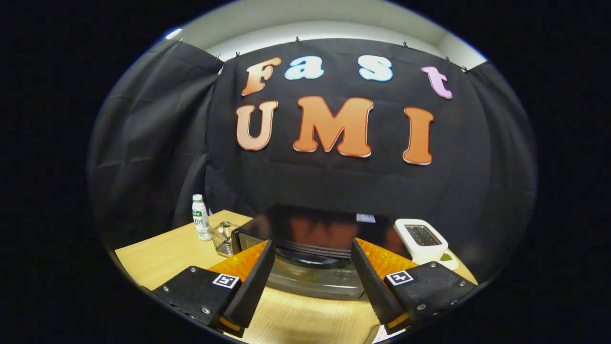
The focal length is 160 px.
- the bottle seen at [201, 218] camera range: 39.3 centimetres.
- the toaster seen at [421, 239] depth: 28.1 centimetres.
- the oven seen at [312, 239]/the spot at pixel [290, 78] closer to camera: The oven seen at [312, 239].
